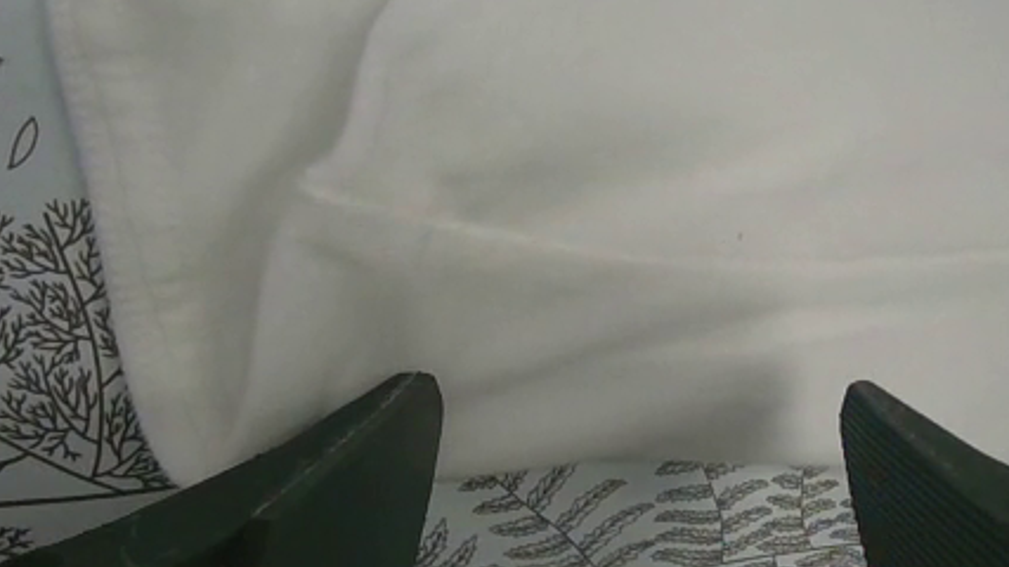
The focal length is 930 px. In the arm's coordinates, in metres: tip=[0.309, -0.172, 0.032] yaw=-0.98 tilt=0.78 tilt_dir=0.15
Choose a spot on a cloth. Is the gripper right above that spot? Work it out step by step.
Cloth: at (655, 81)
Going straight down, the gripper lands at: (596, 375)
Gap right in the picture ≈ 0.010 m
Gap up in the picture ≈ 0.051 m
Picture right, in the arm's axes = (cos(yaw), sin(yaw)) = (cos(-0.98), sin(-0.98)) = (0.557, -0.830)
Picture up, in the arm's axes = (-sin(yaw), cos(yaw)) = (0.830, 0.557)
Move = gap right * picture right + gap up * picture up = 0.010 * (0.557, -0.830) + 0.051 * (0.830, 0.557) = (0.048, 0.020) m
New position = tip + move = (0.309, -0.172) + (0.048, 0.020) = (0.357, -0.152) m
Distance to move = sqrt(0.048^2 + 0.020^2) = 0.052 m
Lined up (within 0.02 m)? 0.052 >= 0.02, so no
